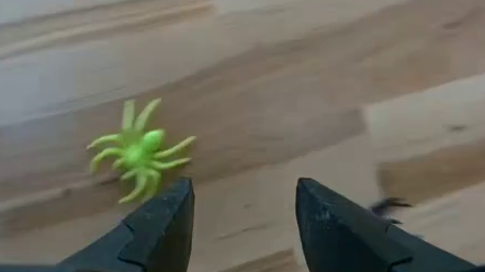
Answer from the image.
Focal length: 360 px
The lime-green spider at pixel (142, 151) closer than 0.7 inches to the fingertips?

no

